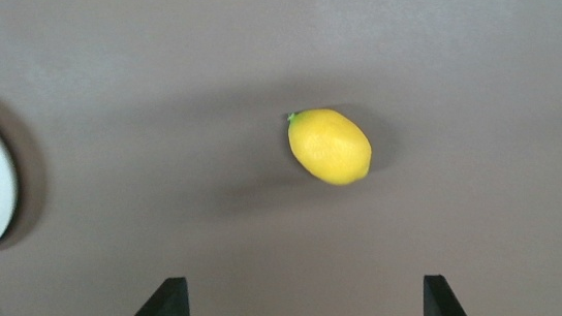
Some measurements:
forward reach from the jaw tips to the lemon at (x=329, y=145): 0.220 meters
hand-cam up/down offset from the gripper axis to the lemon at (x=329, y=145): 0.026 meters up
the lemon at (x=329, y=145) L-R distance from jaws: 0.009 meters right
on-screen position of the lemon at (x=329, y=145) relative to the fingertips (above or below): above
